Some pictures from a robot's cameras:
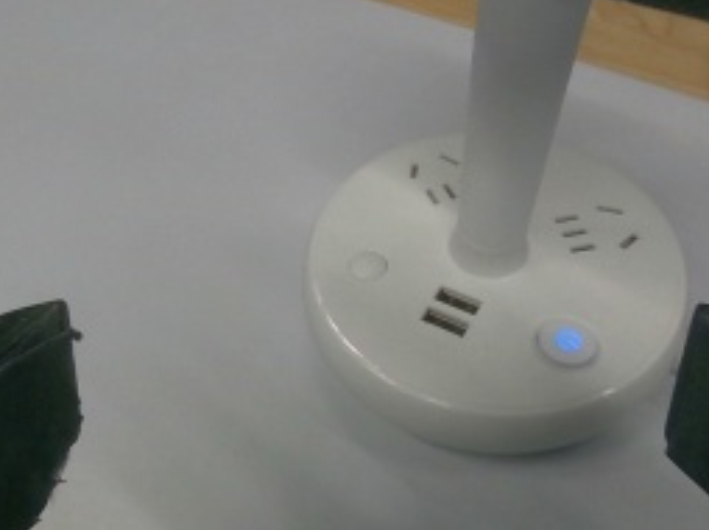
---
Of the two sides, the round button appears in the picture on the right.
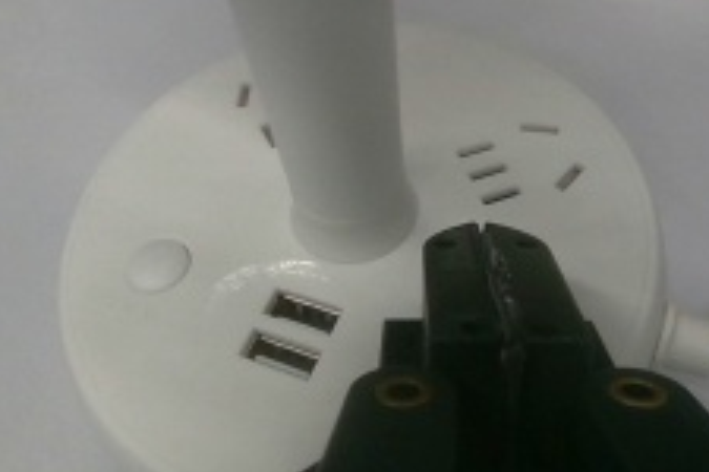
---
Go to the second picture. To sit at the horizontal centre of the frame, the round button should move right.
